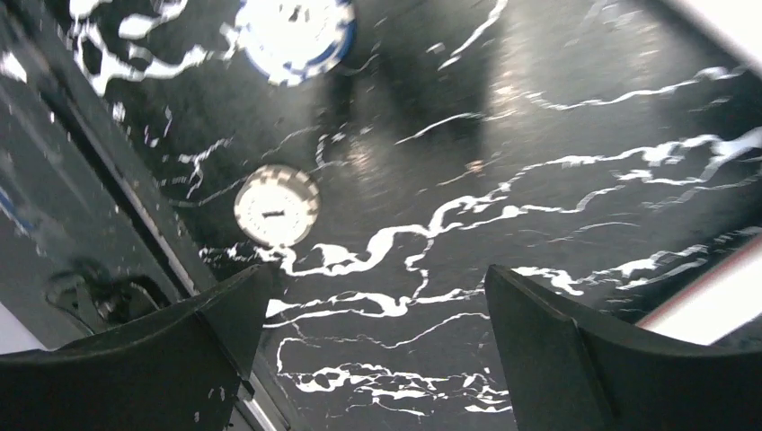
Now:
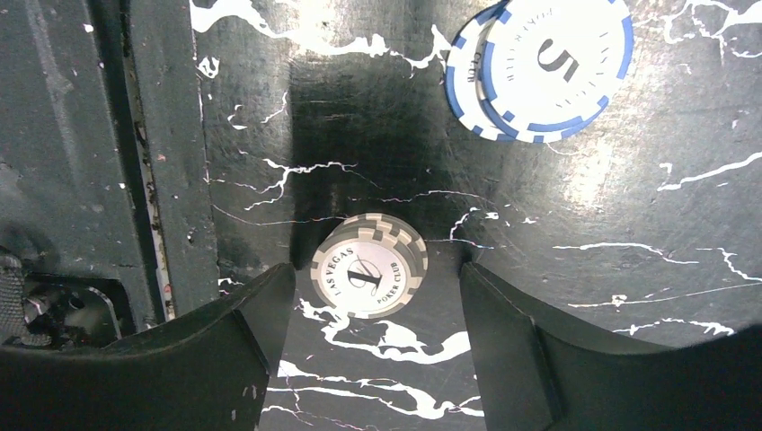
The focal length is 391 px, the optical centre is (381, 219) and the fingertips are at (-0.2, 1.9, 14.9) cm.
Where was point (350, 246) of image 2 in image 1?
[251, 194]
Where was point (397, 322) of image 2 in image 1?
[326, 243]
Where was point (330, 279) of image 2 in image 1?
[254, 223]
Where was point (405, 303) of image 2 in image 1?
[312, 223]
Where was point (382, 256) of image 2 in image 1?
[275, 194]
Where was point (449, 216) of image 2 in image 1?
[310, 149]
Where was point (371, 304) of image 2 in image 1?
[292, 232]
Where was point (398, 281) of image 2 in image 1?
[296, 208]
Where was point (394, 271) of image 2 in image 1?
[289, 202]
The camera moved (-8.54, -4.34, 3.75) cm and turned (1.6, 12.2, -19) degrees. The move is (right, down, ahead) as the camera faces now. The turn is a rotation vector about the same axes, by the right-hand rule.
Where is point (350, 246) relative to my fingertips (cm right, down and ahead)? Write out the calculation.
Match in image 1: (251, 194)
Lens distortion: small
Corrected for the turn = (251, 194) rotated by (-1.6, -12.2, 19) degrees = (168, 143)
Shift in x = 168 - 350 = -182 px
Pixels from centre = 168 - 381 = -213 px
Depth = (focal length * move right - pixels from centre * move ahead) / shift = (391 * (-8.54) - (-213) * 3.75) / (-182) = (-3339.14 - (-798.75)) / (-182) = -2540.39 / (-182) = 14.0 cm
Right of the camera = (x - centre x) * depth / focal length = (350 - 381) * 14.0 / 391 = -1.1 cm
Down from the camera = (y - centre y) * depth / focal length = (246 - 219) * 14.0 / 391 = 1.0 cm
From the fingertips = (right, down, depth) - fingertips = (-1.1, 1.0, 14.0) - (-0.2, 1.9, 14.9) = (-0.9, -0.9, -0.9) cm
Between the fingers? maybe
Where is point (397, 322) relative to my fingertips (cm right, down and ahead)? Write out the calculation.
Match in image 1: (326, 243)
Lens distortion: small
Corrected for the turn = (326, 243) rotated by (-1.6, -12.2, 19) degrees = (231, 221)
Shift in x = 231 - 397 = -166 px
Pixels from centre = 231 - 381 = -150 px
Depth = (focal length * move right - pixels from centre * move ahead) / shift = (391 * (-8.54) - (-150) * 3.75) / (-166) = (-3339.14 - (-562.5)) / (-166) = -2776.64 / (-166) = 16.7 cm
Right of the camera = (x - centre x) * depth / focal length = (397 - 381) * 16.7 / 391 = 0.7 cm
Down from the camera = (y - centre y) * depth / focal length = (322 - 219) * 16.7 / 391 = 4.4 cm
From the fingertips = (right, down, depth) - fingertips = (0.7, 4.4, 16.7) - (-0.2, 1.9, 14.9) = (0.9, 2.5, 1.8) cm
Between the fingers? no
